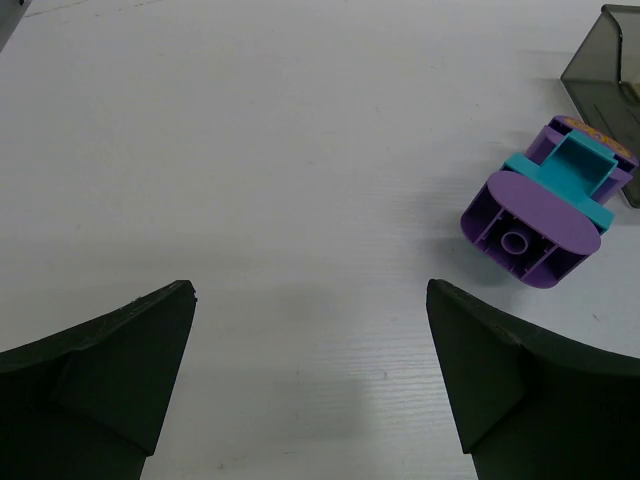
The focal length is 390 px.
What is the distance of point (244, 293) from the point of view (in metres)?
0.222

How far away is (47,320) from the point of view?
0.205m

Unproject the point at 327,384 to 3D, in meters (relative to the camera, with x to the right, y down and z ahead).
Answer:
(0.002, 0.071, 0.201)

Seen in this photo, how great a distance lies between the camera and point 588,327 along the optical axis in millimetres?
230

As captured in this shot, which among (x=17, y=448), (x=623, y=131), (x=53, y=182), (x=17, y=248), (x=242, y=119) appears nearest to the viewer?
(x=17, y=448)

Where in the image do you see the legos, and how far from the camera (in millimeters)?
(545, 210), 199 millimeters

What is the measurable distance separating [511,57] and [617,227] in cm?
19.3

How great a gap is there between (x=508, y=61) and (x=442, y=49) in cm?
6.3

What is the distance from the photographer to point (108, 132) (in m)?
0.275

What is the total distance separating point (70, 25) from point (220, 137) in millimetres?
190

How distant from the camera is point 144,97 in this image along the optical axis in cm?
29.6

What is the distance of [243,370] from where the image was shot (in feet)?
0.658

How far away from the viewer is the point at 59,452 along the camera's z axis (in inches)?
3.03

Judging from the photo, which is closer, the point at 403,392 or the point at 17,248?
the point at 403,392

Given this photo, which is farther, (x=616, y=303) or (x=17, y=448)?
(x=616, y=303)

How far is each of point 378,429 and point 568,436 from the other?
14.1 centimetres

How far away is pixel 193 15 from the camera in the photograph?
1.170 ft

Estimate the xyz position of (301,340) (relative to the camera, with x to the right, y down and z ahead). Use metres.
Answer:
(-0.012, 0.051, 0.211)
